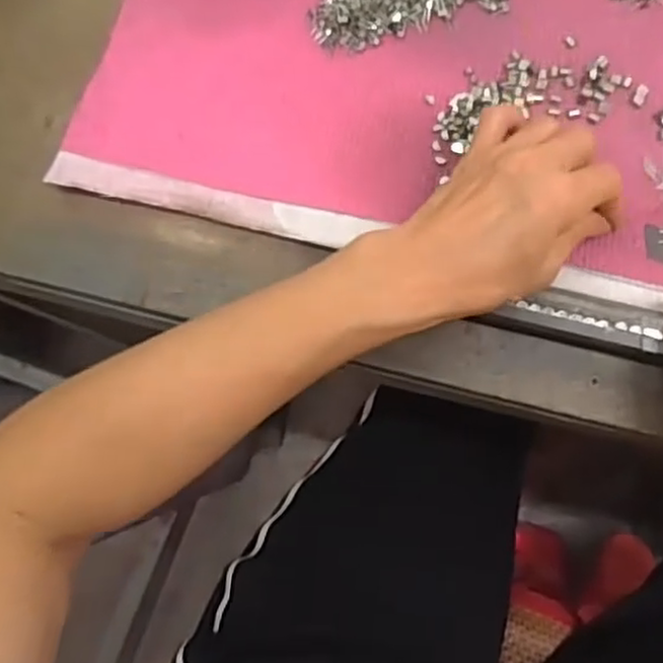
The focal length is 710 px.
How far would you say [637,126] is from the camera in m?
0.384

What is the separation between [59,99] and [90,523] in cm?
27.1

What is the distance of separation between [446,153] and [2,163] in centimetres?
26.2

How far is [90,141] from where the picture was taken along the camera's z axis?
420mm

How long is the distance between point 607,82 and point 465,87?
83mm

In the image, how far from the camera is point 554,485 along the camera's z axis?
3.471 feet

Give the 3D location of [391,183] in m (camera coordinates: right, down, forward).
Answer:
(0.037, -0.087, 0.399)

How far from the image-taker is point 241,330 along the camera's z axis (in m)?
0.326

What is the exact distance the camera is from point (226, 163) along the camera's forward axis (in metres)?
0.415

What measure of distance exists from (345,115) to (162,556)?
2.277ft

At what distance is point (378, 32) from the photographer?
413 millimetres

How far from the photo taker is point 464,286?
0.327 metres

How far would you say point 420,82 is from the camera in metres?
0.407

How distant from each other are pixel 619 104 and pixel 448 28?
11.3cm

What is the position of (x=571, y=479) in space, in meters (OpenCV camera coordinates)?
(0.362, 0.212, 1.048)

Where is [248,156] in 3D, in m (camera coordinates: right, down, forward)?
(-0.045, -0.104, 0.414)

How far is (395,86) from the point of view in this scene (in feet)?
1.344

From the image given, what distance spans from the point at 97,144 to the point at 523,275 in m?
0.255
